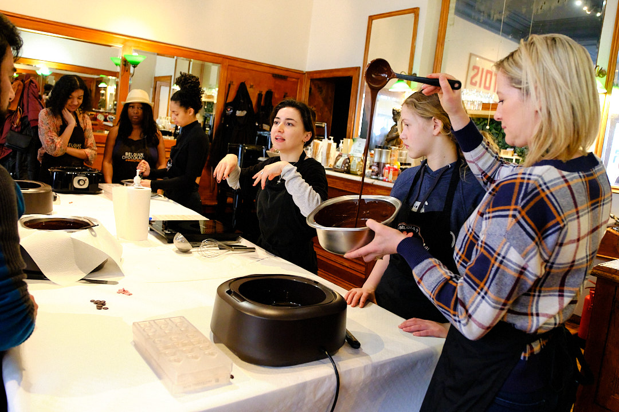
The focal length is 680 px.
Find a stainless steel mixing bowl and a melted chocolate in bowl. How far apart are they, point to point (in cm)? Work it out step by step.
Stainless steel mixing bowl: at (348, 234), depth ≈ 170.8 cm
Melted chocolate in bowl: at (349, 215), depth ≈ 204.3 cm
Difference across the image ≈ 4.9 cm
Depth difference = 204.3 − 170.8 = 33.5 cm
Distance = √(difference across the image² + depth difference²) = √(4.9² + 33.5²) = 33.9 cm
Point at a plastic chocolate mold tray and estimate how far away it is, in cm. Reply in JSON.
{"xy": [180, 355], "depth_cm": 148.3}
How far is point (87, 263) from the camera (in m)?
1.98
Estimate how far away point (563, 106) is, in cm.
146.3
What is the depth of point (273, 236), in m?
2.71
